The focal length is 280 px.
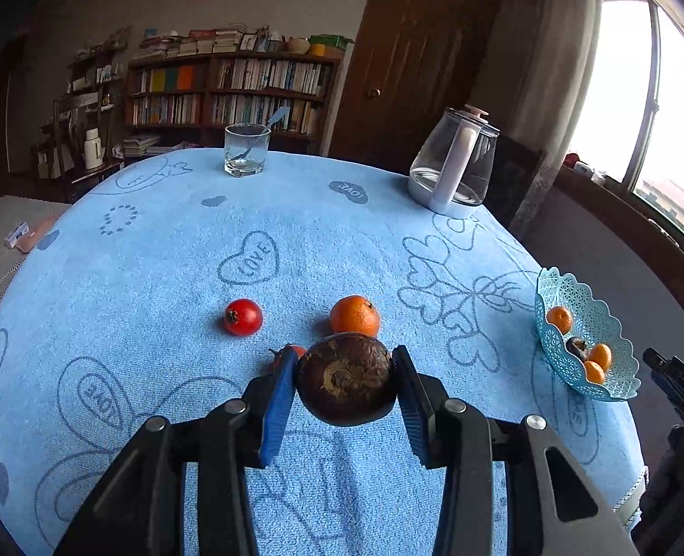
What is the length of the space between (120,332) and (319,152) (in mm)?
1759

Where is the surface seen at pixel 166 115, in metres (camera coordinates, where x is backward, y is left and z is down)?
(-1.466, 1.285, -1.192)

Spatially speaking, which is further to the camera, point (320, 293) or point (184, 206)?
point (184, 206)

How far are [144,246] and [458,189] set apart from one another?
1.555 feet

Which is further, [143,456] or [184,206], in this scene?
[184,206]

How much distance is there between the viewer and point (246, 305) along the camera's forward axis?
190 millimetres

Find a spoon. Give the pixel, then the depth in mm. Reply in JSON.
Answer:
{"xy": [278, 116], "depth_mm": 345}

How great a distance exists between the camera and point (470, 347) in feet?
0.781

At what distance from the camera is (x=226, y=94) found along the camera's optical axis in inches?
55.62

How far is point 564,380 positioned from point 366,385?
0.285m

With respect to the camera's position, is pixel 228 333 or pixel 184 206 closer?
pixel 228 333

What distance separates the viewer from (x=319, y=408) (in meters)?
0.096

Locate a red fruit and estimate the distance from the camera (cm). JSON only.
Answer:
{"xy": [243, 317], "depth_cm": 18.5}

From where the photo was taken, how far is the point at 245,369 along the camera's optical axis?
0.176m

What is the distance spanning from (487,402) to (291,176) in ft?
1.347

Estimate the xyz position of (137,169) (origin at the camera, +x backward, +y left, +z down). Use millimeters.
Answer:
(-346, 343, -183)

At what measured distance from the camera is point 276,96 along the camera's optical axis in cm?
141.2

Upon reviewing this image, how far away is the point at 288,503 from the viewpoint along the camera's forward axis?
0.372 ft

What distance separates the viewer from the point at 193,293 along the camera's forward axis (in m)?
0.212

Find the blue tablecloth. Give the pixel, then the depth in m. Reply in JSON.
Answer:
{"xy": [167, 255], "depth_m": 0.233}

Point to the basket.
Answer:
(583, 332)

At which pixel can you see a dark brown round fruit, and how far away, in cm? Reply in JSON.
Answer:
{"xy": [346, 377], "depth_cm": 9.7}

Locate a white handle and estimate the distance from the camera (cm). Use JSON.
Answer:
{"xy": [454, 165], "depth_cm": 36.3}
